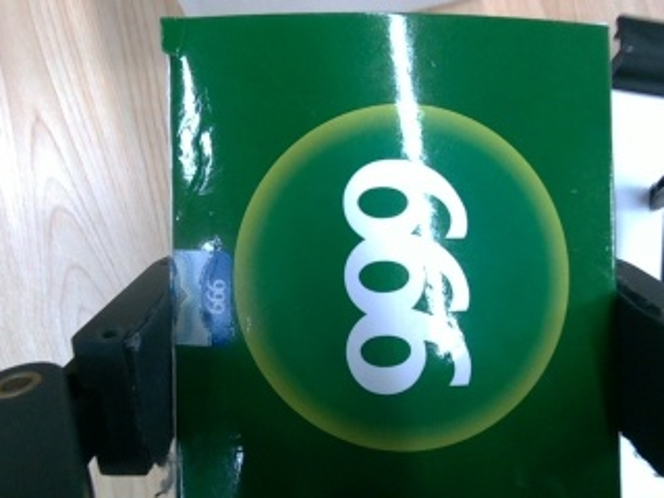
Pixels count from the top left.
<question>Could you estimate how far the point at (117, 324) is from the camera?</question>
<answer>Approx. 6.8 centimeters.</answer>
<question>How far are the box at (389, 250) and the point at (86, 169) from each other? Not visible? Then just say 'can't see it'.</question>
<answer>Approx. 20.5 centimeters.</answer>
